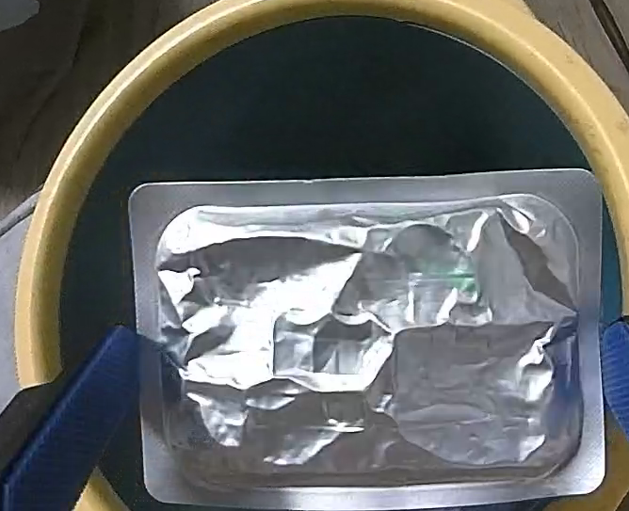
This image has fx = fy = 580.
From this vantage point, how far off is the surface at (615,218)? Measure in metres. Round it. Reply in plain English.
In this image, the depth of the surface at (615,218) is roughly 0.16m.
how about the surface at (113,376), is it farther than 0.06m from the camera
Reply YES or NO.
YES
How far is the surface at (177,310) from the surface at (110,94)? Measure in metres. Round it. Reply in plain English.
The actual distance between the surface at (177,310) and the surface at (110,94) is close to 0.17m.
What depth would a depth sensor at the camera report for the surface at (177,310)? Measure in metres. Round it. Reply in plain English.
From the lens, the surface at (177,310) is about 0.11m away.
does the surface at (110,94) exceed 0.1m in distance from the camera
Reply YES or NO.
YES
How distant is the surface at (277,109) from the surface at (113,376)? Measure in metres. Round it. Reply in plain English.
The real-world distance between the surface at (113,376) and the surface at (277,109) is approximately 0.20m.
